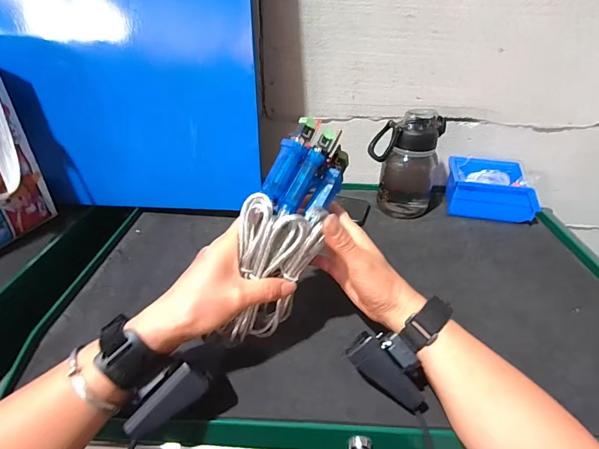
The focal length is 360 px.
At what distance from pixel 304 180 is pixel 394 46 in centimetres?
39.0

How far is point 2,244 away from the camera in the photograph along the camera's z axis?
20.69 inches

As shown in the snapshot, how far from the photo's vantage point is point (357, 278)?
1.070 feet

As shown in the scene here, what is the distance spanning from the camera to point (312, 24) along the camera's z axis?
0.573 m

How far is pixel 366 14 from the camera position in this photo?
566 mm

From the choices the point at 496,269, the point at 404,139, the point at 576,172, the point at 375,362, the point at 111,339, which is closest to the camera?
the point at 111,339

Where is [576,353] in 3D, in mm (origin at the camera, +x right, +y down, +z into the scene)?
(297, 138, 388)

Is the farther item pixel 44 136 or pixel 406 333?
pixel 44 136

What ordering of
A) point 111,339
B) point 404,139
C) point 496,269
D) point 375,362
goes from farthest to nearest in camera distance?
point 404,139 → point 496,269 → point 375,362 → point 111,339

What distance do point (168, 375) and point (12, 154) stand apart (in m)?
0.399

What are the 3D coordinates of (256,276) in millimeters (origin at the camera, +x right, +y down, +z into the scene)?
(-39, 47, 332)

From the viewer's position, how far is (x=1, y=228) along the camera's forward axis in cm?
51.9

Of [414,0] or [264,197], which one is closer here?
[264,197]

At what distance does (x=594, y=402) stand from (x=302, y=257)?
0.305m

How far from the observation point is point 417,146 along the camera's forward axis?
0.578m

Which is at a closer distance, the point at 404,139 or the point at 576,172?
the point at 404,139

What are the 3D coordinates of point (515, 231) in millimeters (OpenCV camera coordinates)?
(353, 11, 593)

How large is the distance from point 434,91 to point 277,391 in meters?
0.535

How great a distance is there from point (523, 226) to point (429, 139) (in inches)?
8.72

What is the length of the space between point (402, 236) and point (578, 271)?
0.238m

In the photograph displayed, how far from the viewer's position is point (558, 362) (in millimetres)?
377

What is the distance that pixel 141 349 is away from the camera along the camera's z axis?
10.93 inches

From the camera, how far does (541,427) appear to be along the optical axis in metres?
0.272
